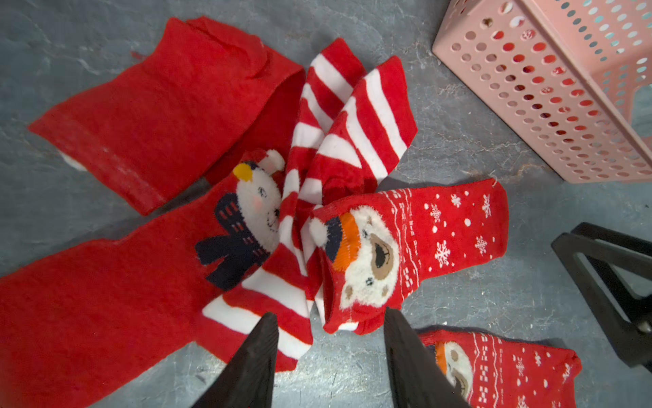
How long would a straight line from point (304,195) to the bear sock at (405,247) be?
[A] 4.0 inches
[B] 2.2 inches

A

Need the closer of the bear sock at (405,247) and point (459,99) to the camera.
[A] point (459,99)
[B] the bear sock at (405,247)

B

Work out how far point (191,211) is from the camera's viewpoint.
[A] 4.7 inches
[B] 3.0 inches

A

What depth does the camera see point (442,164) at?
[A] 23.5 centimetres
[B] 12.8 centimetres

A

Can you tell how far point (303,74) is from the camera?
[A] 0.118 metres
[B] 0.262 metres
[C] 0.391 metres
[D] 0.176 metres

D

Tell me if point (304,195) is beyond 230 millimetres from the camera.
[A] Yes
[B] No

B

